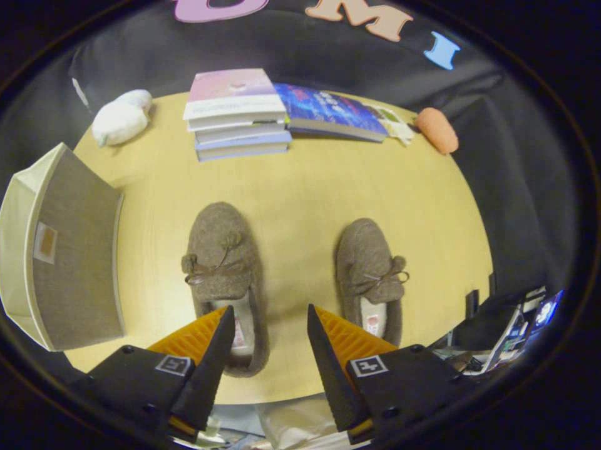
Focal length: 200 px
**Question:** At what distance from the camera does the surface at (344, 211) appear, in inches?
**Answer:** 12.9 inches.

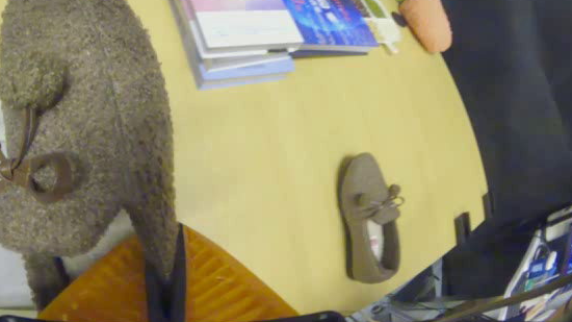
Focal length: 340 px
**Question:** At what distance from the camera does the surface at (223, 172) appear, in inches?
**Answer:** 17.9 inches.

